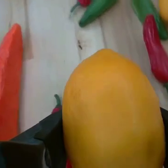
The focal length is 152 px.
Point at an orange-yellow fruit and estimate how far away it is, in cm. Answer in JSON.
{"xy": [112, 112], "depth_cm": 7.4}
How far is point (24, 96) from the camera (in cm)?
15.0
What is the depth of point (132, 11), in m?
0.141
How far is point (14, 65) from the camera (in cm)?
14.5
